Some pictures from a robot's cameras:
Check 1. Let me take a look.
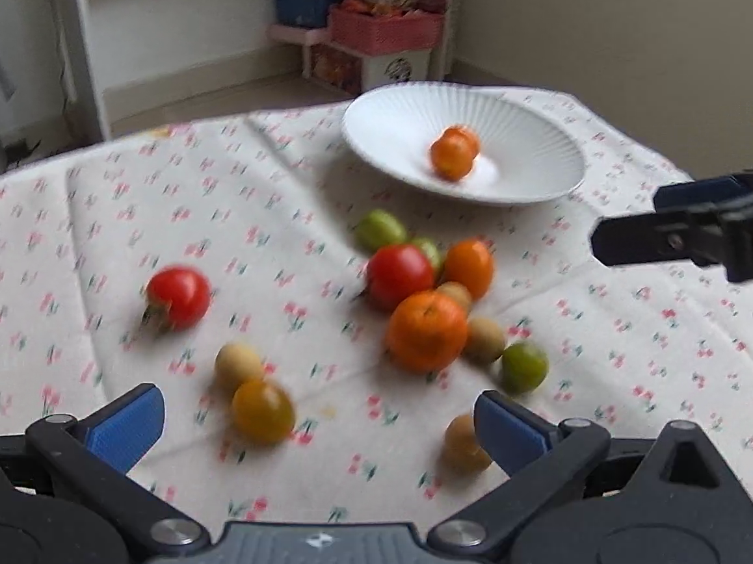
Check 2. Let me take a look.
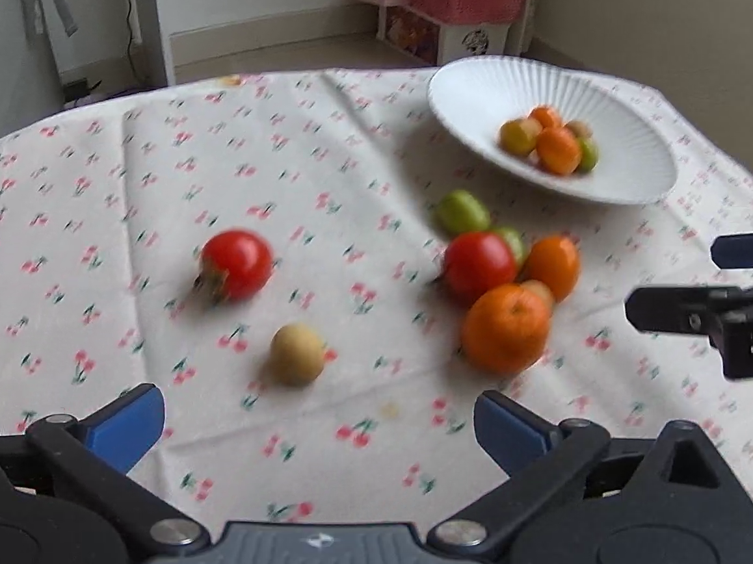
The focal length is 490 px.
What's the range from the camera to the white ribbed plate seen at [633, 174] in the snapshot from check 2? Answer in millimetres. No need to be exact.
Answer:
313
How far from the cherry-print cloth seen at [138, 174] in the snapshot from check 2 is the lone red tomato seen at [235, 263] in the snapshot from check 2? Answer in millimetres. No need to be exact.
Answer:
141
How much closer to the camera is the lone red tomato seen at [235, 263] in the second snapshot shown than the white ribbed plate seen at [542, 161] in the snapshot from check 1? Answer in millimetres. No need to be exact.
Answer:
146
